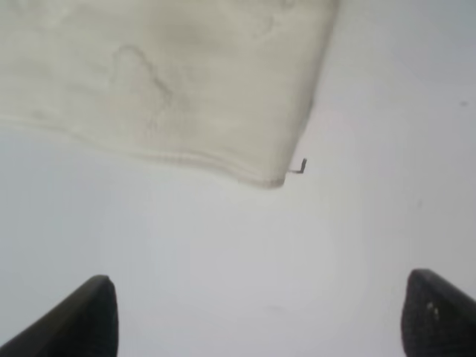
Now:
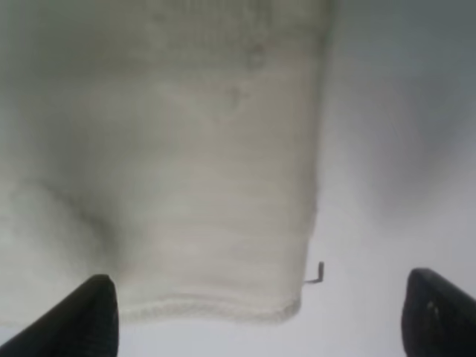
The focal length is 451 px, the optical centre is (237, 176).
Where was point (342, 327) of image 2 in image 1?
[307, 209]
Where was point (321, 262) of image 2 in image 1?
[305, 159]
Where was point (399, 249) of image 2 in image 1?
[357, 162]
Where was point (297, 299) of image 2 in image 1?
[281, 178]
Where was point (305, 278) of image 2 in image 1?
[290, 167]
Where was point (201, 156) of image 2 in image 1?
[240, 66]
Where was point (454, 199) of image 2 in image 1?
[400, 135]
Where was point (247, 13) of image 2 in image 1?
out of view
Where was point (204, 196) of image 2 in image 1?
[236, 95]
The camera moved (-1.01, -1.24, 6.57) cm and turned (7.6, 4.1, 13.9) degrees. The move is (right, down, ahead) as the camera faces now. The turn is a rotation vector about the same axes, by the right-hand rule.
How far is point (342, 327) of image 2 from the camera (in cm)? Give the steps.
In image 1: (307, 209)
Lens distortion: small
Without the rotation = (307, 209) rotated by (-7.6, -4.1, -13.9) degrees = (289, 255)
Parallax in y = 255 − 327 = -72 px
Pixels from centre = 255 − 176 = 79 px
Depth = (focal length × move down − pixels from centre × move ahead) / parallax = (451 × (-1.24) − 79 × 6.57) / (-72) = (-559.24 − 519.03) / (-72) = -1078.27 / (-72) = 15.0 cm
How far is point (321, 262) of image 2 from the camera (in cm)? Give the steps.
In image 1: (305, 159)
Lens distortion: small
Without the rotation = (305, 159) rotated by (-7.6, -4.1, -13.9) degrees = (274, 206)
Parallax in y = 206 − 262 = -56 px
Pixels from centre = 206 − 176 = 30 px
Depth = (focal length × move down − pixels from centre × move ahead) / parallax = (451 × (-1.24) − 30 × 6.57) / (-56) = (-559.24 − 197.1) / (-56) = -756.34 / (-56) = 13.5 cm
